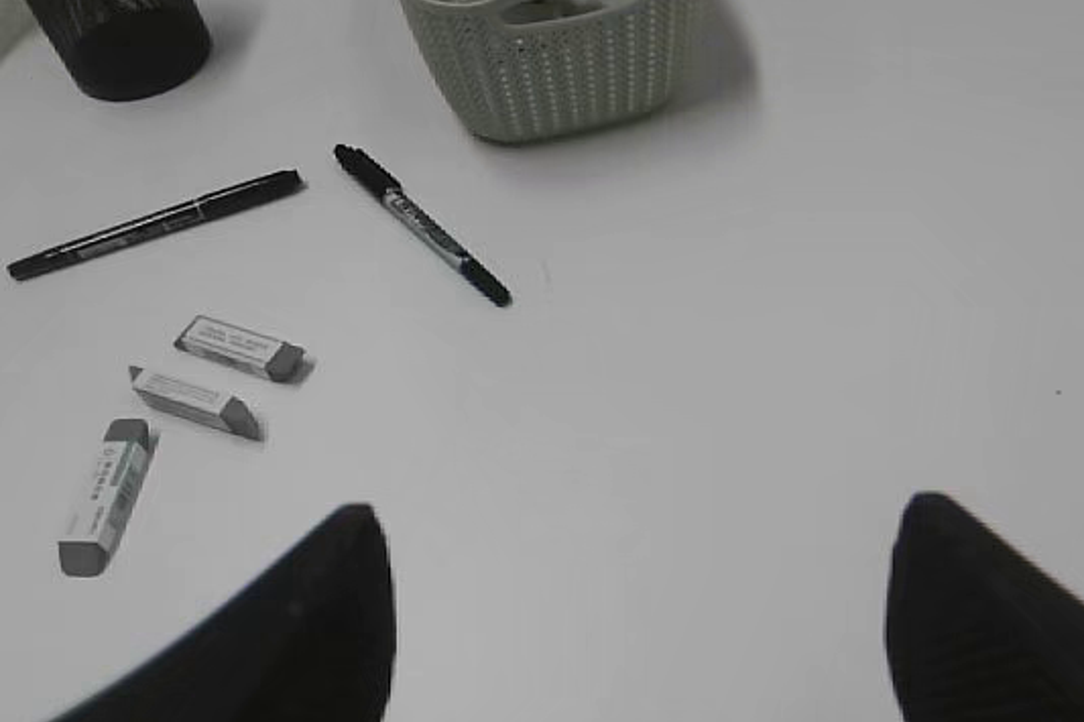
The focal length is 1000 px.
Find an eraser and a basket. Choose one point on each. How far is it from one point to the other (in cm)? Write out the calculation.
Eraser: at (218, 342), depth: about 43.8 cm
Basket: at (554, 23), depth: about 45.6 cm
Gap across the image: about 20.5 cm
Depth gap = 45.6 - 43.8 = 1.8 cm
Distance = sqrt(gap across the image^2 + depth gap^2) = sqrt(20.5^2 + 1.8^2) = 20.6 cm
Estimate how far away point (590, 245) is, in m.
0.475
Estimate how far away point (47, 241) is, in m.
0.498
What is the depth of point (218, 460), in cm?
41.4
